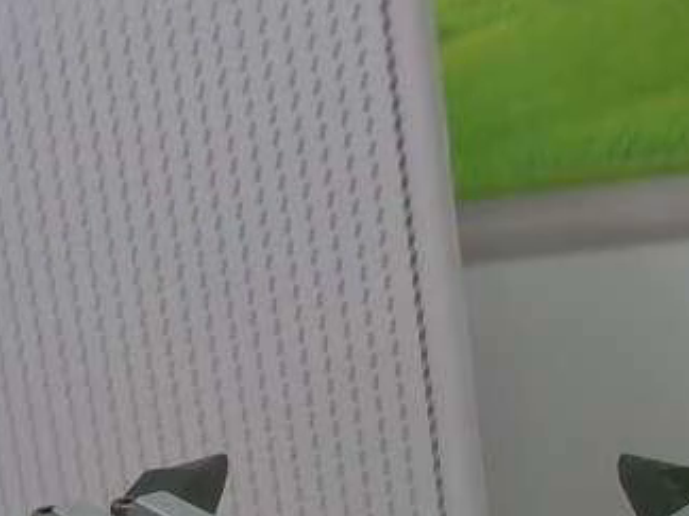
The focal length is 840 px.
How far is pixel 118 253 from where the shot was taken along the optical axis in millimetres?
634

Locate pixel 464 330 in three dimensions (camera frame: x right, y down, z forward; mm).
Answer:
(90, 55, 628)

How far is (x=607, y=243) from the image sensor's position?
1.08 metres

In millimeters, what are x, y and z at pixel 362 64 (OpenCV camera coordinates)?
(13, -136, 593)

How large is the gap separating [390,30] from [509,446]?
2.326 feet

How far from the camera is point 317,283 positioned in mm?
611

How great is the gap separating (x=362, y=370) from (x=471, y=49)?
61.1 cm

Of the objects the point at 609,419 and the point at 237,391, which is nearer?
the point at 237,391

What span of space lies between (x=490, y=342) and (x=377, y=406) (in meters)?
0.54

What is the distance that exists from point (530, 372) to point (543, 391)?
0.03 meters

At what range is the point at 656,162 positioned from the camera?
3.481 feet

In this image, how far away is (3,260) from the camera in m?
0.65

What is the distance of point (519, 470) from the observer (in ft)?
3.71

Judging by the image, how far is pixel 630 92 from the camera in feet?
3.47

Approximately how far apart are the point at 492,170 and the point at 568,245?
0.14m

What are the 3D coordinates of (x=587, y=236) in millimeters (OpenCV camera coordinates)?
(318, -27, 1086)

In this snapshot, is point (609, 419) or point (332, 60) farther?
point (609, 419)

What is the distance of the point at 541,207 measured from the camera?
109.2cm

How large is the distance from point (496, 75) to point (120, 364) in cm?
65.8

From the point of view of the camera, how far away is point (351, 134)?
59.8cm
